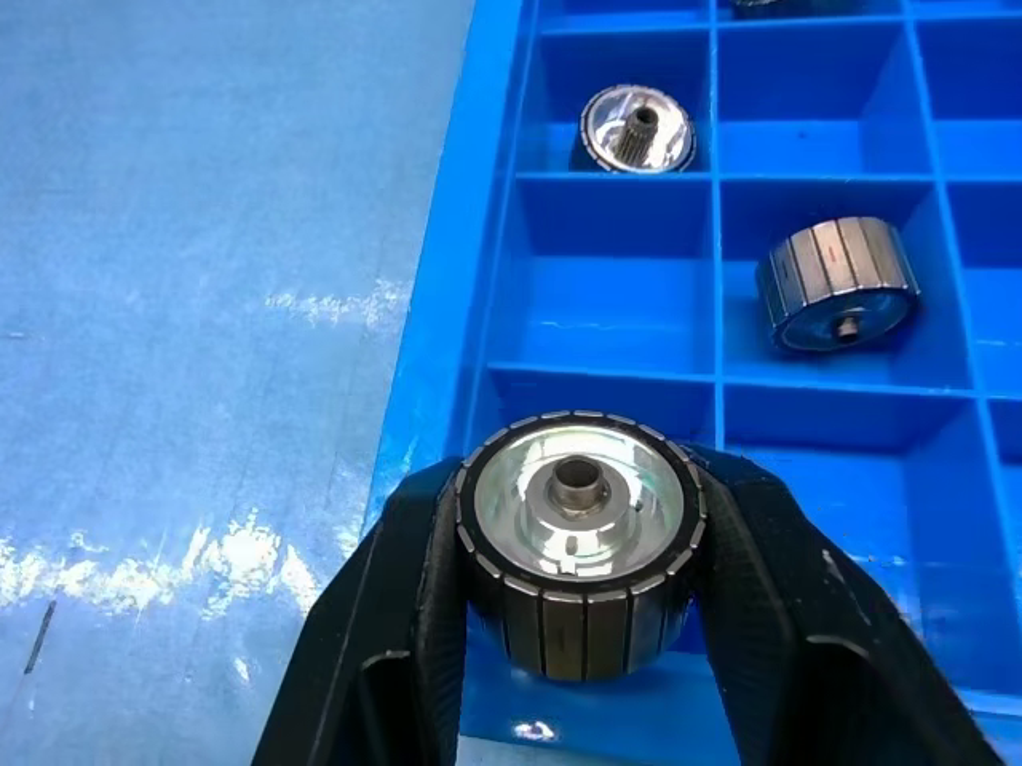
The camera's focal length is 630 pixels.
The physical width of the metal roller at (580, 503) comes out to 32 millimetres.
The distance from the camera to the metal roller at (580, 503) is 88 millimetres.
